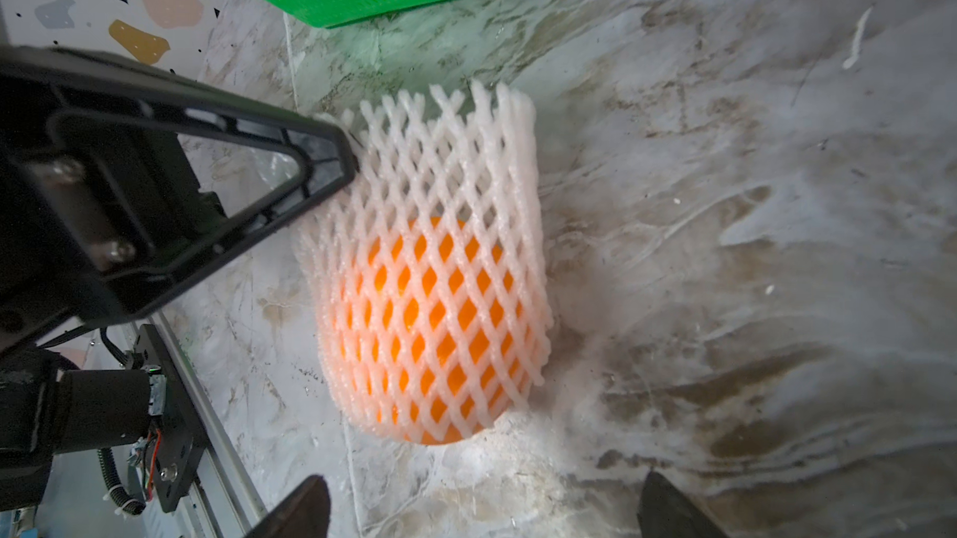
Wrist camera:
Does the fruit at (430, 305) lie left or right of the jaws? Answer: Left.
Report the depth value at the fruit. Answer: 11.0 cm.
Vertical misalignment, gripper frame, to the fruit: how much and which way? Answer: 3.5 cm up.
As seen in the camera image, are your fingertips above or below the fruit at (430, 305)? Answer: Below.
